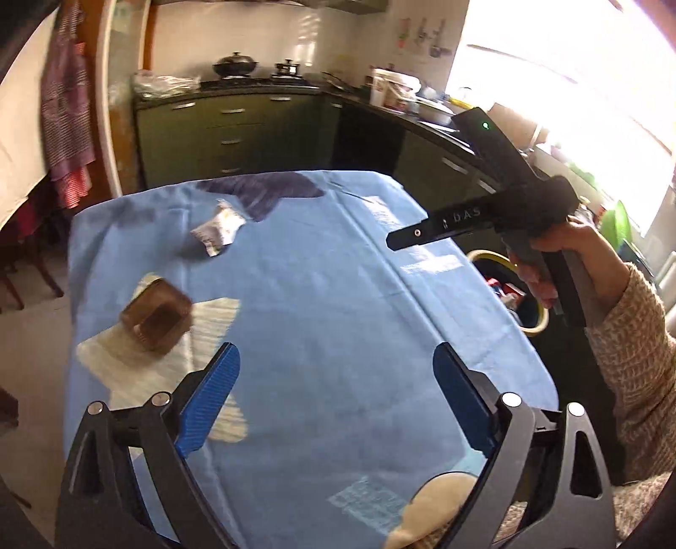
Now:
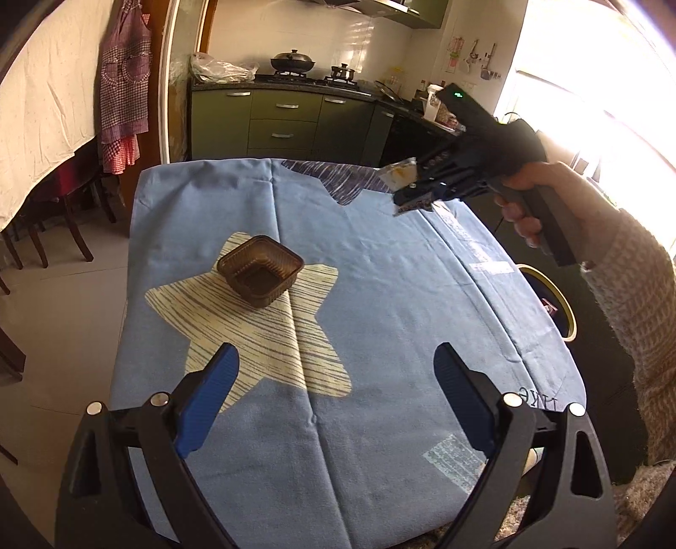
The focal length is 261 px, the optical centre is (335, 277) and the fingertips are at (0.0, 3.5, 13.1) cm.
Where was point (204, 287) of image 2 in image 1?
[117, 338]
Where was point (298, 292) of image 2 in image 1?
[198, 333]
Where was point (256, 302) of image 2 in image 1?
[153, 352]
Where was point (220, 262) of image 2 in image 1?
[123, 314]
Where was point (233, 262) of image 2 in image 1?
[134, 312]
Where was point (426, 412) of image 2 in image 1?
[332, 453]
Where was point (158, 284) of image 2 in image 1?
[85, 337]
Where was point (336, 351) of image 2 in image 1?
[233, 395]
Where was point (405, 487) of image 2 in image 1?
[312, 530]
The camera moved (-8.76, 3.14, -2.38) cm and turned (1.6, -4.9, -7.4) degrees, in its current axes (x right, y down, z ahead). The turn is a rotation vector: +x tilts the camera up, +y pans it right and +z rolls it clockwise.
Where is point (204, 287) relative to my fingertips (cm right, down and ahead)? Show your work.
In image 1: (117, 338)
Lens distortion: too large to triangulate
Depth by eye ~ 24.4 cm
Right of the camera ~ -13.5 cm
Down from the camera ~ 1.1 cm
Offset = (right, down, depth) - fingertips = (-13.5, 1.1, 24.4) - (0.0, 3.5, 13.1) = (-13.5, -2.4, 11.3) cm
Is that point where the fingertips would close? no
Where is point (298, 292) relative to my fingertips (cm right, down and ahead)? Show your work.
In image 1: (198, 333)
Lens distortion: too large to triangulate
Depth by eye ~ 26.7 cm
Right of the camera = (x - centre x) * depth / focal length = (298 - 335) * 26.7 / 261 = -3.8 cm
Down from the camera = (y - centre y) * depth / focal length = (292 - 277) * 26.7 / 261 = 1.5 cm
Offset = (right, down, depth) - fingertips = (-3.8, 1.5, 26.7) - (0.0, 3.5, 13.1) = (-3.8, -2.0, 13.6) cm
Is that point where the fingertips would close? no
